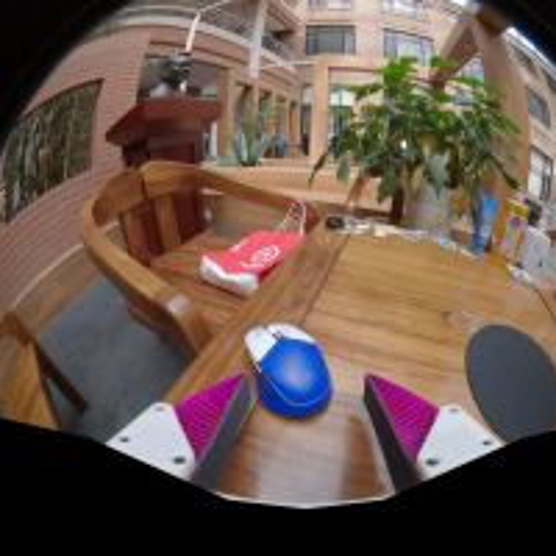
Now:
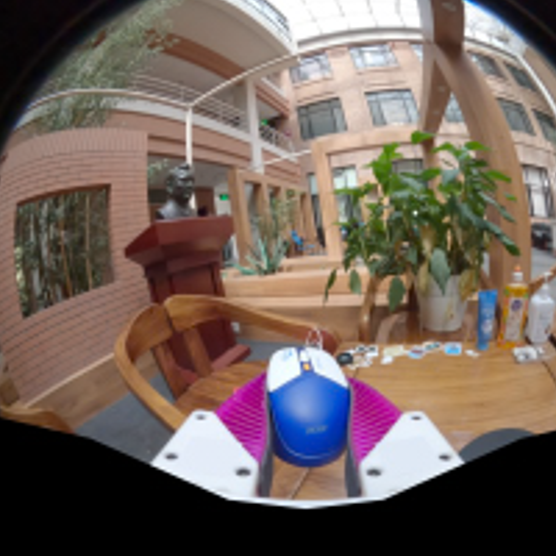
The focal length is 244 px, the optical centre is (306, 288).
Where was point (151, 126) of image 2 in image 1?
[155, 32]
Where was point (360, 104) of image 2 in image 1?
[375, 36]
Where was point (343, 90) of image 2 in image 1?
[360, 21]
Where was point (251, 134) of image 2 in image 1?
[253, 42]
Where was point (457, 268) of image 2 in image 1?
[451, 182]
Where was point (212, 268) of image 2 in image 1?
[193, 148]
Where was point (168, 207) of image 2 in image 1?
[158, 89]
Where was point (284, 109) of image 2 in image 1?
[293, 26]
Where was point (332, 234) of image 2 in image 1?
[317, 142]
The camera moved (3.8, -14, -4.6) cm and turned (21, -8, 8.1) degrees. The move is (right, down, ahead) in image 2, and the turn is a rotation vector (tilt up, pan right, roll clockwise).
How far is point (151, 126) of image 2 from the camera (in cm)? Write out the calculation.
Match in image 1: (155, 32)
Lens distortion: too large to triangulate
Estimated depth ≈ 311.9 cm
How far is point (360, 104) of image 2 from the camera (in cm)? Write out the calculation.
Match in image 1: (375, 36)
Lens distortion: too large to triangulate
Estimated depth ≈ 598.4 cm
